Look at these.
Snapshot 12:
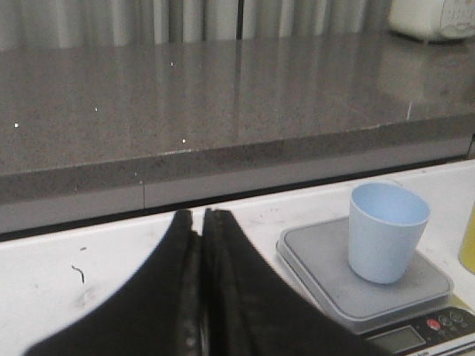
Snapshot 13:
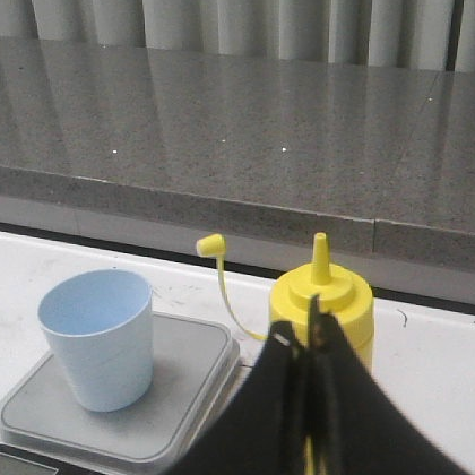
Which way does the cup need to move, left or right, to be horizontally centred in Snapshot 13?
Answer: Right.
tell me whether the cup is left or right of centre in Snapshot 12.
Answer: Right.
